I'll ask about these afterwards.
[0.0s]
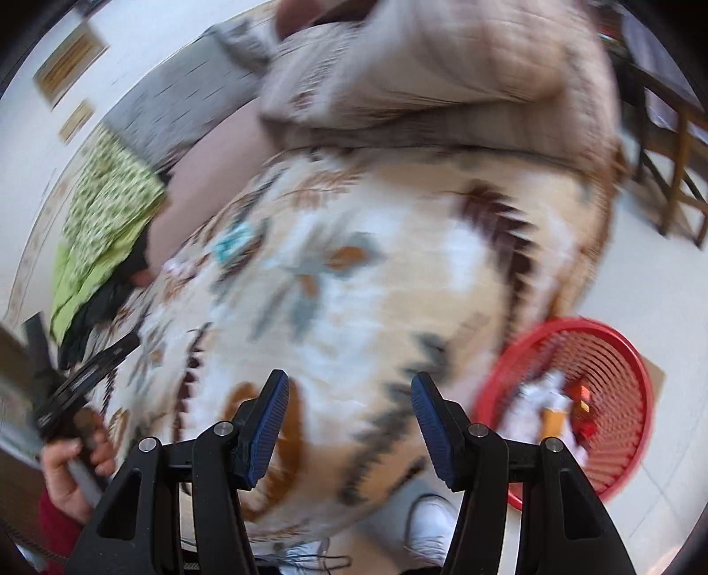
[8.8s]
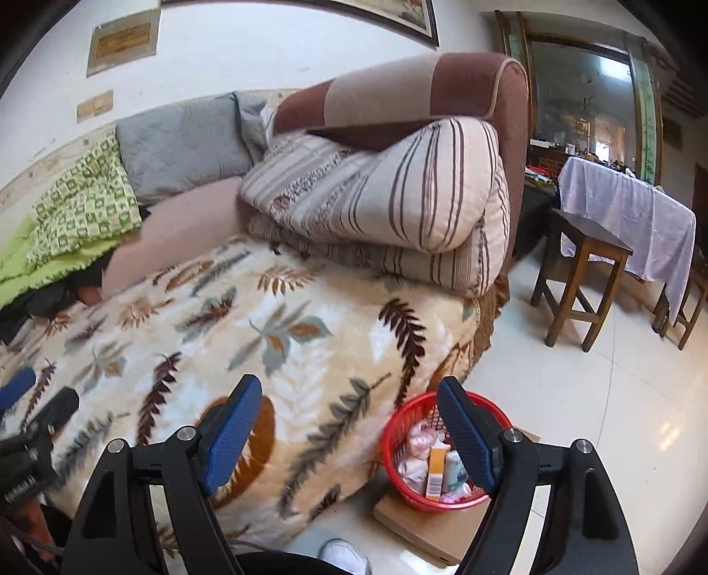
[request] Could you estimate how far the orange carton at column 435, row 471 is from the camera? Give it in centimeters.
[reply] 36.2 cm.
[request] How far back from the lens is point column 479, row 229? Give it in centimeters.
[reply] 41.8 cm.
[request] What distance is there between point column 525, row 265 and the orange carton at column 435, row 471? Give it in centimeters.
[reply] 156.6 cm.
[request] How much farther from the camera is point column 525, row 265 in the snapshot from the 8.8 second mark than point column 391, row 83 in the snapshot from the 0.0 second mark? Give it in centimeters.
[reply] 127.6 cm.
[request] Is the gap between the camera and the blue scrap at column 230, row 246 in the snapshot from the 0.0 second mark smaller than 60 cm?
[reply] Yes.
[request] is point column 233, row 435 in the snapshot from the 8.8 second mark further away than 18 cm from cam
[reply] No.
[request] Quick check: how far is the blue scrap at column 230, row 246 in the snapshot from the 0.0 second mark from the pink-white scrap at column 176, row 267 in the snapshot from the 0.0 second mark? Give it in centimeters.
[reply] 14.2 cm.
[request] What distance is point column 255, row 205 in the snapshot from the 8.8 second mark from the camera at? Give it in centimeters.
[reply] 71.8 cm.
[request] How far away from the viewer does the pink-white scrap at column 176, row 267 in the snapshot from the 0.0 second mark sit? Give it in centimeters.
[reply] 45.6 cm.
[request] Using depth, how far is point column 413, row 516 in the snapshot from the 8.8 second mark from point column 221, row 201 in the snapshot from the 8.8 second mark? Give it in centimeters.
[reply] 101.2 cm.
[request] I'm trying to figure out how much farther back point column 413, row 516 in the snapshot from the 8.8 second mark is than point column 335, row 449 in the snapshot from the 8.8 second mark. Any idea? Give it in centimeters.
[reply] 6.3 cm.
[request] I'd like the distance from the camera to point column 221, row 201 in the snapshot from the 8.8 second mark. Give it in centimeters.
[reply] 79.8 cm.
